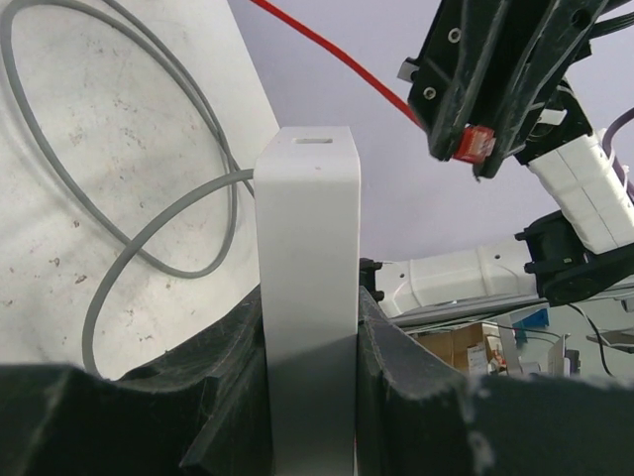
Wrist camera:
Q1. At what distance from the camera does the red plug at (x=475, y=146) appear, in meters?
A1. Approx. 0.162 m

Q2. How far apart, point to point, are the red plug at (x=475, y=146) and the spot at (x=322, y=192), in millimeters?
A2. Approx. 97 mm

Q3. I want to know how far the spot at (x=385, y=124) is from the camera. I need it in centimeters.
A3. Approx. 78.2 cm

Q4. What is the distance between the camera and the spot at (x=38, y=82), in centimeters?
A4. Approx. 34.3 cm

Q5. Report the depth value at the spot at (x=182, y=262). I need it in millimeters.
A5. Approx. 453 mm

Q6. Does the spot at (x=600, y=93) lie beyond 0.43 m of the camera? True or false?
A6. True

